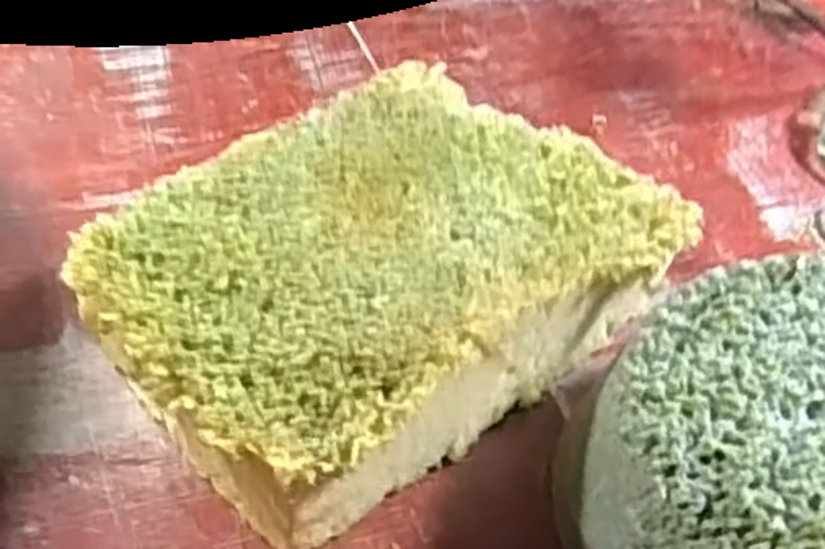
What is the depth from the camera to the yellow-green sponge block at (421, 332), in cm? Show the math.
Edge pixels: (215, 490), (682, 193)
Real size across the view: about 13.9 cm
Size in the image = sqrt((682 - 215)^2 + (490 - 193)^2) = 553 px
Focal length: about 920 px
Distance = focal length * real size / size in the image = 920 * 13.9 / 553 = 23.1 cm
